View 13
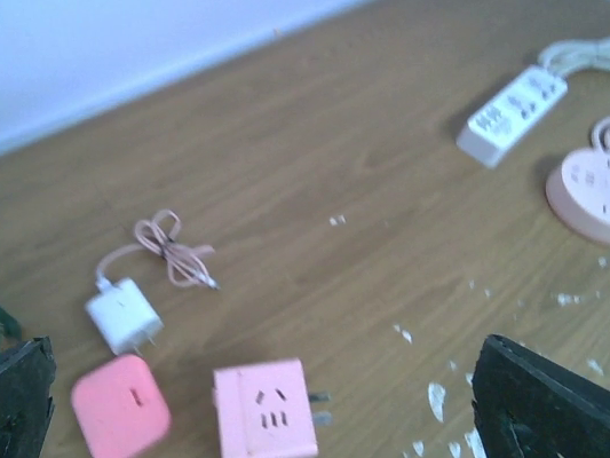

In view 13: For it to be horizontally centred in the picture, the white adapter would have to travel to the right.
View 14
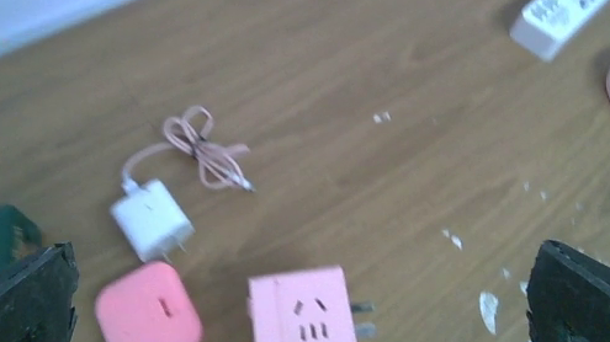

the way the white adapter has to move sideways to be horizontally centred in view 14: right.
